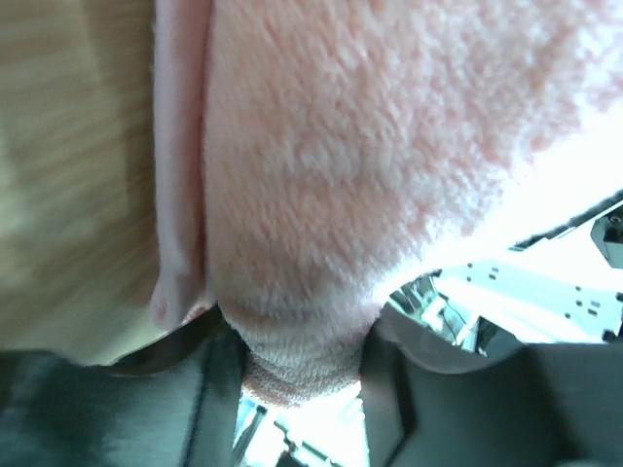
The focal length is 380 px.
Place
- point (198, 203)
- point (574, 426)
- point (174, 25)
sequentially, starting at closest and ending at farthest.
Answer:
point (574, 426) → point (174, 25) → point (198, 203)

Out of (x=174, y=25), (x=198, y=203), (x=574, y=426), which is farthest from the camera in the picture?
(x=198, y=203)

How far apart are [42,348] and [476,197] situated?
88 millimetres

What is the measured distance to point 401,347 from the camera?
0.078 metres

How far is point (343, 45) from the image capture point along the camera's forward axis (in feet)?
0.185

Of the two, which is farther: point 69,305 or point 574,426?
point 69,305

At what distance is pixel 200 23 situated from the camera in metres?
0.060

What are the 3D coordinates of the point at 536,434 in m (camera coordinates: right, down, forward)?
(0.019, 0.017, 0.032)

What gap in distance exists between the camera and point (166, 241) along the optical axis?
3.53 inches

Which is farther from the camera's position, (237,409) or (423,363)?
(237,409)

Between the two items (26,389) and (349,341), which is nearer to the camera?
(26,389)

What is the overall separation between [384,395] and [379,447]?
0.056ft

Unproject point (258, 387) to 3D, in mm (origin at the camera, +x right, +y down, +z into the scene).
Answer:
(-16, 45, 112)

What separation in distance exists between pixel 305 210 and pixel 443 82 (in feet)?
0.105

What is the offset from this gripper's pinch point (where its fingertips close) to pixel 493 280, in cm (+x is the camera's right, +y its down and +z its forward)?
(22.2, 3.6, 31.1)

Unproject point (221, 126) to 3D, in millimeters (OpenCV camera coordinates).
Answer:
(-17, -20, 69)

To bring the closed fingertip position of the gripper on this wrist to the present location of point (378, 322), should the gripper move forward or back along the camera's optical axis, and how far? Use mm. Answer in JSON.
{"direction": "back", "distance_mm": 54}

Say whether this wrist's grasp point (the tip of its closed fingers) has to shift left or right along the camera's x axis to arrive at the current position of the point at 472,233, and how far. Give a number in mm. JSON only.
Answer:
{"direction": "right", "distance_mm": 33}

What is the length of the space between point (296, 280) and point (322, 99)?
0.120 ft

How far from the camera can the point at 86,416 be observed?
37 millimetres

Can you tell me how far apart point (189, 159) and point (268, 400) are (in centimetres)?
7.6

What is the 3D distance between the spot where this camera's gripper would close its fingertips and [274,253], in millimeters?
73

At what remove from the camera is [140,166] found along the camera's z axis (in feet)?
0.246

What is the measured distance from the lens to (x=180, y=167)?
3.01 inches

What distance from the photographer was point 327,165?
2.66 inches

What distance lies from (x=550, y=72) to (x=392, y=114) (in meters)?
0.023

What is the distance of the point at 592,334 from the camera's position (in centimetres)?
41.0
